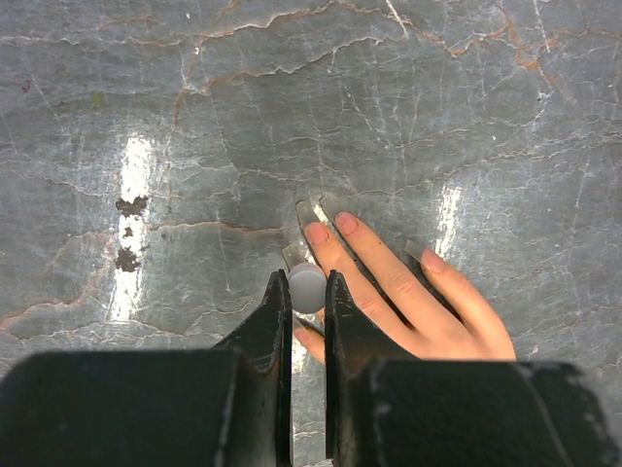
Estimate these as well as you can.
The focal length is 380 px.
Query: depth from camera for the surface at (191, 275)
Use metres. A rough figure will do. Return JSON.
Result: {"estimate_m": 0.19}
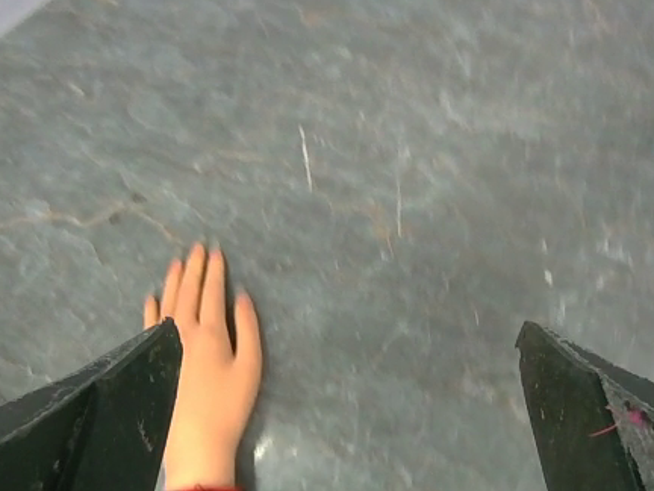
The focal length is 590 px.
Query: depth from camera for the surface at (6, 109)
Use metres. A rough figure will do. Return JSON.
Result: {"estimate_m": 0.61}
